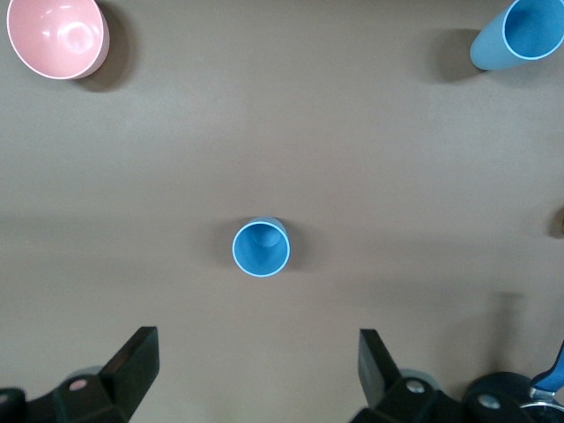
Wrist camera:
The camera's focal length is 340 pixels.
Q1. Does reaching the brighter blue tapered cup located at 261,242 mean moving the hand left or right?
A1. Left

Q2. How far past the fingertips, in the pointing direction, is the brighter blue tapered cup located at 261,242?
A2. About 402 mm

